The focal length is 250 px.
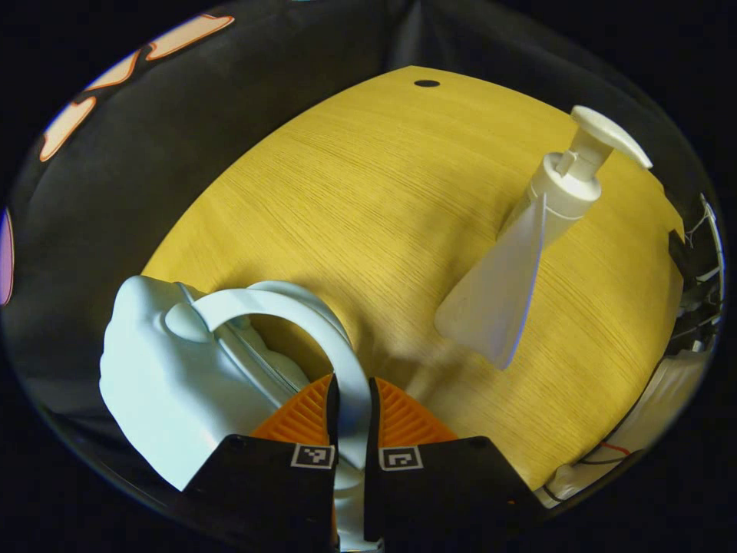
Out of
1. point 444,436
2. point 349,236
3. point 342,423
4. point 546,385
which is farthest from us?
point 349,236

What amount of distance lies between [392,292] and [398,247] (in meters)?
0.052

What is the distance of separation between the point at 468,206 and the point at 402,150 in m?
0.131

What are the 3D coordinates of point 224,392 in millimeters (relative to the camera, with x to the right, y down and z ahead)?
(-79, 73, 104)

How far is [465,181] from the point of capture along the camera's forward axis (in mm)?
255

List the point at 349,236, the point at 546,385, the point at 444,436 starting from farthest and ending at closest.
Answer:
1. the point at 349,236
2. the point at 546,385
3. the point at 444,436

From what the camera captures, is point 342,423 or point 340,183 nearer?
point 342,423

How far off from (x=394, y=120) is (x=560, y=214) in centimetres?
33.1

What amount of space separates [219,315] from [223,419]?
74 mm

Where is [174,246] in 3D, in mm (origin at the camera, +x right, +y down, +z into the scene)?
(-333, -60, 324)

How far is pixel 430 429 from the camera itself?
84 millimetres

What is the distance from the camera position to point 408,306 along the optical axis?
0.219 meters

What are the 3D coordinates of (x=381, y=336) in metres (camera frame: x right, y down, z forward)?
(0.012, 0.061, 0.214)

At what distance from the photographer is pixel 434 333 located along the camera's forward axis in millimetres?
206

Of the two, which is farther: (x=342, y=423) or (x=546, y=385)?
(x=546, y=385)

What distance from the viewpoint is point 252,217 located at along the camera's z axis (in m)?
0.298

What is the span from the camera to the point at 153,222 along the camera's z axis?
1.022ft

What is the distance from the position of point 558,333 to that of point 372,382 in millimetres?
186

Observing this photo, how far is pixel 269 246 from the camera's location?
27.3 centimetres

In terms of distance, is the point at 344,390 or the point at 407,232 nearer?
the point at 344,390

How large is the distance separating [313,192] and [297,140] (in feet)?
0.550

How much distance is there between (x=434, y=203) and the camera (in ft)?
0.824

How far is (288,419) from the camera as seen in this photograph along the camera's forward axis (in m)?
0.087
